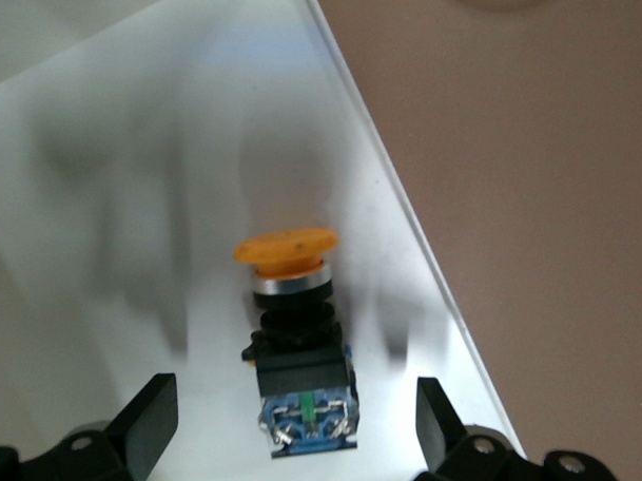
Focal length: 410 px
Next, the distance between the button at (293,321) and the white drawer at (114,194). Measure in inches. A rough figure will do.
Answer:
Roughly 4 inches in a straight line.
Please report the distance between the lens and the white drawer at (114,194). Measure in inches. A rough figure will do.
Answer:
The camera is 7 inches from the white drawer at (114,194).
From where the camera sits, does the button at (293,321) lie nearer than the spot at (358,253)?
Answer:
Yes.
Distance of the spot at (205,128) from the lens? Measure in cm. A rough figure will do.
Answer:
Maybe 17 centimetres.
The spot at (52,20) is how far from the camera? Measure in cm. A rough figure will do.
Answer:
I'd estimate 15 centimetres.
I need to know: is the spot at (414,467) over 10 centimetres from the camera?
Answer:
Yes.
